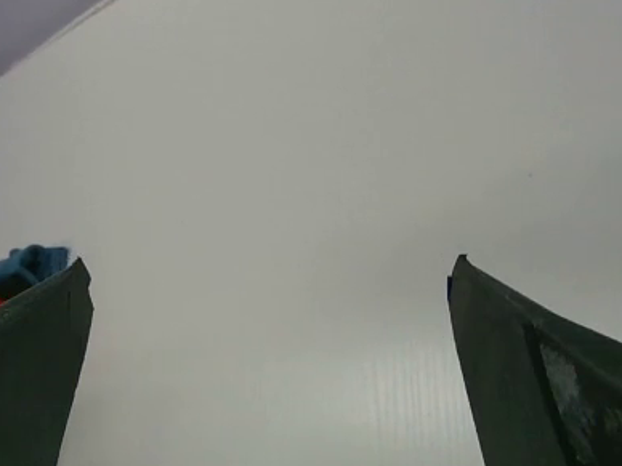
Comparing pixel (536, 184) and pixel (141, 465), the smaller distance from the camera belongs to pixel (536, 184).
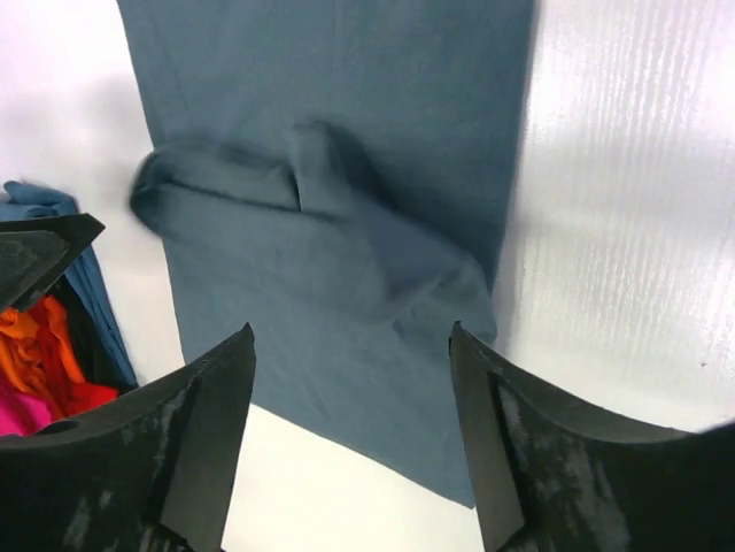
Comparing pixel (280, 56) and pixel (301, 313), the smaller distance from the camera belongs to pixel (280, 56).
